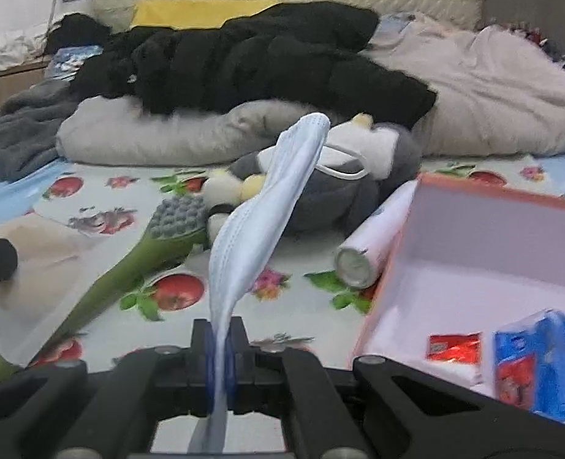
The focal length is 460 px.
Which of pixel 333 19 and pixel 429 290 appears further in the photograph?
pixel 333 19

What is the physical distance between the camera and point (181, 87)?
0.830 metres

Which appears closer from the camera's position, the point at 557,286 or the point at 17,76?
the point at 557,286

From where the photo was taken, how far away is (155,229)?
0.565 meters

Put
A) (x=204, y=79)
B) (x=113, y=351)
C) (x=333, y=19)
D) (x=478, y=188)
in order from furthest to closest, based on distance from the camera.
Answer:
(x=333, y=19) → (x=204, y=79) → (x=478, y=188) → (x=113, y=351)

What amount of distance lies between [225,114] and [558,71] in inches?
37.35

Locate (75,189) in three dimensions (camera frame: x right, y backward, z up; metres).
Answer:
(-0.356, -0.729, 0.071)

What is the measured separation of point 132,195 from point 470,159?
24.11 inches

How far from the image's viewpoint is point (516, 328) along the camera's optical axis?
1.474 ft

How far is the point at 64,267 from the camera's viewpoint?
0.184m

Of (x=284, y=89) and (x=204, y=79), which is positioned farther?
(x=204, y=79)

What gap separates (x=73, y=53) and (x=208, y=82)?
1153 mm

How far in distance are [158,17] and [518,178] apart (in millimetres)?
1567

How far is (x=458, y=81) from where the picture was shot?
91.6cm

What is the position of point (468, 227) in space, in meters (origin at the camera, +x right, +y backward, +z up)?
(0.226, -0.518, 0.002)

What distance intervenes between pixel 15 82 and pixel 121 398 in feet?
6.645

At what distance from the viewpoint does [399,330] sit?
468 mm

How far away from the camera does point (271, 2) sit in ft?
5.798

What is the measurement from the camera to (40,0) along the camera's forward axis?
1.740 metres

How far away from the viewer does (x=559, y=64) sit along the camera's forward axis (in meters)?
1.629

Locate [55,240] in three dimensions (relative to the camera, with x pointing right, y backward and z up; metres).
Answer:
(-0.102, -0.187, -0.005)

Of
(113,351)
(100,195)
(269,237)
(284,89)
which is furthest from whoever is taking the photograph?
(284,89)

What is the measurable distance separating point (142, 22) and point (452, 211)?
5.475ft
